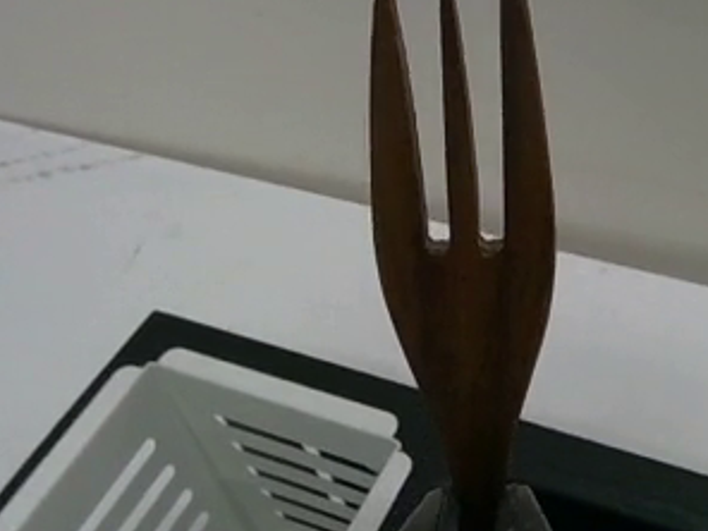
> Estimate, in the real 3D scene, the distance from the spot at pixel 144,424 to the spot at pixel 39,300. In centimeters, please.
25.3 cm.
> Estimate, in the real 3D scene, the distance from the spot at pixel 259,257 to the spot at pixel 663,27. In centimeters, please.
22.0 cm.
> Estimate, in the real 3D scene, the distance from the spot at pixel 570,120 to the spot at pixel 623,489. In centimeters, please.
21.9 cm.
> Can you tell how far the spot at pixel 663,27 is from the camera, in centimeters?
32.9 cm.
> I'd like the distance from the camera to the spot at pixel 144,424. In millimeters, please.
249 mm.
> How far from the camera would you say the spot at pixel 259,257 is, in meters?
0.467 m.
